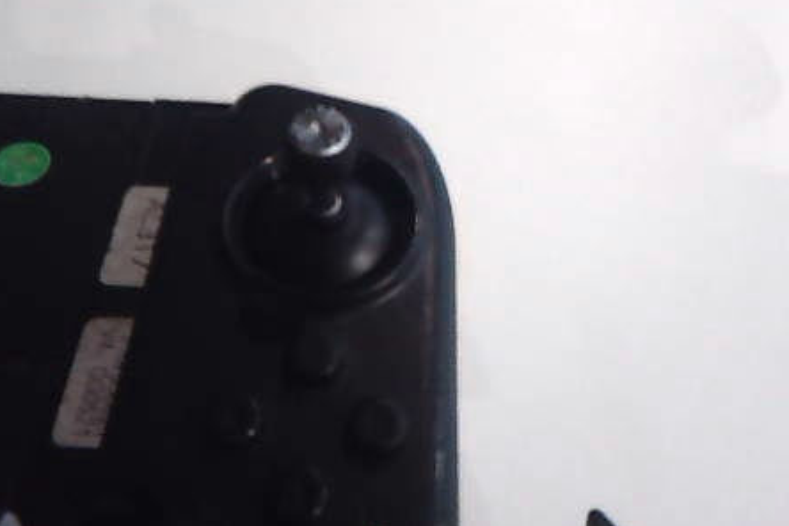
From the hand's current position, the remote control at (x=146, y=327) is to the left.
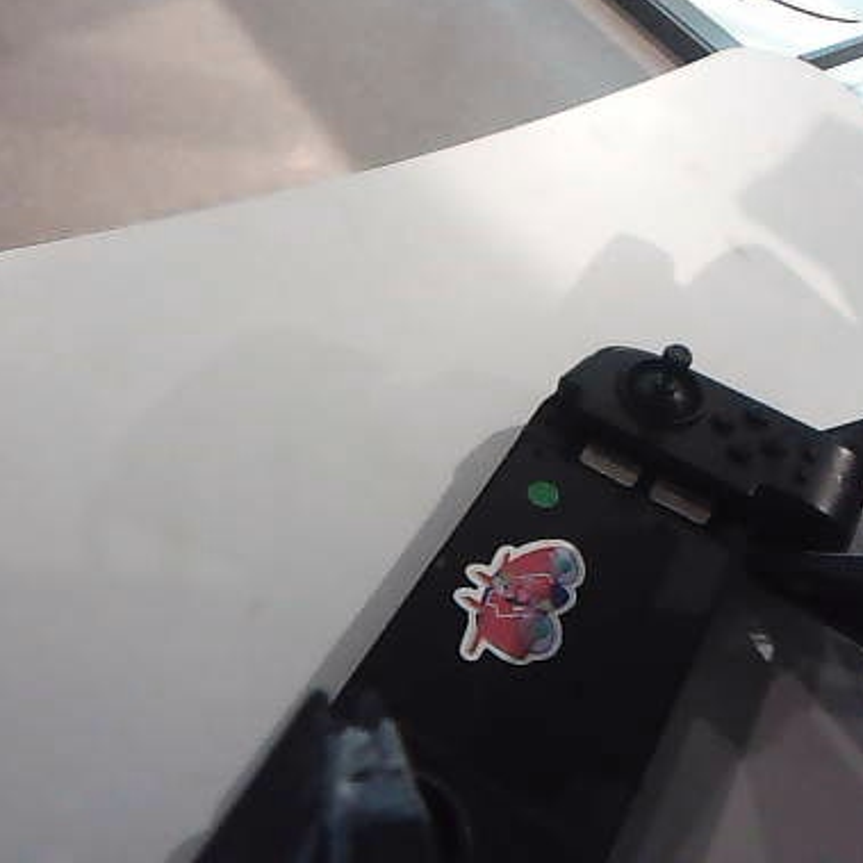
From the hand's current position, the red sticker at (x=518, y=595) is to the right.
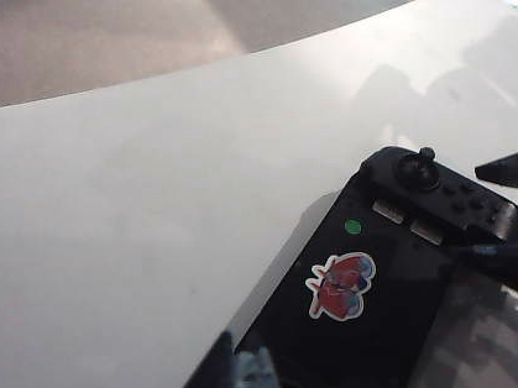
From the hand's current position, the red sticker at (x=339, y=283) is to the right.
